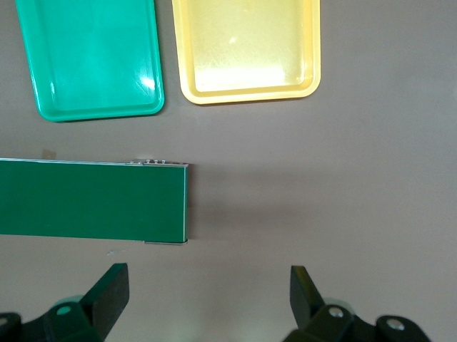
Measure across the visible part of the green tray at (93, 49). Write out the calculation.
Actual size ≈ 24.8 cm
Edge pixels: (28, 61), (158, 51)
Apparent size = sqrt((158 - 28)^2 + (61 - 51)^2) = 130 px
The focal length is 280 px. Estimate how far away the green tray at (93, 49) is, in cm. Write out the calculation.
Depth = focal length * actual size / apparent size = 280 * 24.8 / 130 = 53.4 cm
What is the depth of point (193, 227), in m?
0.601
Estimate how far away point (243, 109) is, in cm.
55.2
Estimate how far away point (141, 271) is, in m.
0.624
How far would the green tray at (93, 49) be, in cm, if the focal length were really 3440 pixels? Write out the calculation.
Depth = focal length * actual size / apparent size = 3440 * 24.8 / 130 = 656.2 cm
